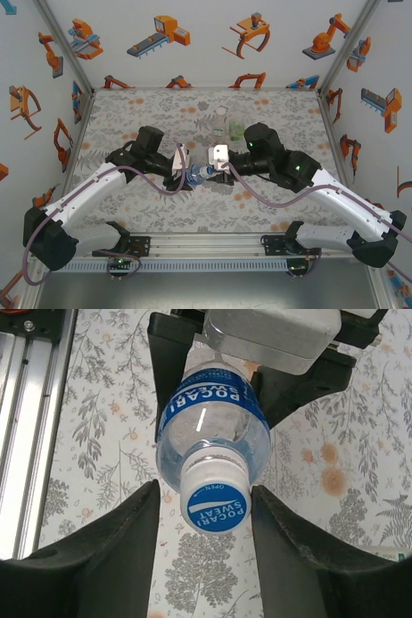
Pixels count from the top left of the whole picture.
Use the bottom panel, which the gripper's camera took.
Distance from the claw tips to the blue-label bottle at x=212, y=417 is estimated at 4.2 cm.
